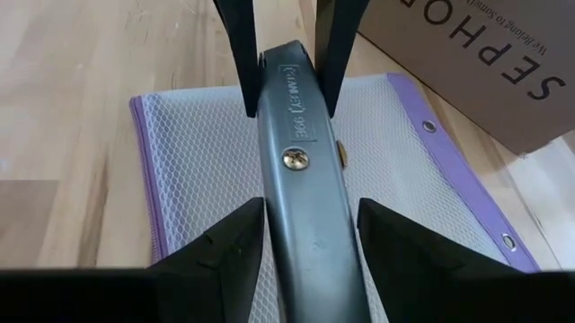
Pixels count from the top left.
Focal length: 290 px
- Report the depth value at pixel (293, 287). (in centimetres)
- ~8.2 centimetres
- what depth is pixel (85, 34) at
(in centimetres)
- ~21.7 centimetres
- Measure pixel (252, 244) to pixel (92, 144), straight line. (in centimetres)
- ~14.9 centimetres
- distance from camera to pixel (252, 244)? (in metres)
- ~0.082 metres
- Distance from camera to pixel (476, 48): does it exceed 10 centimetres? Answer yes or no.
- yes
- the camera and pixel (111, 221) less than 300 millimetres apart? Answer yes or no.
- yes
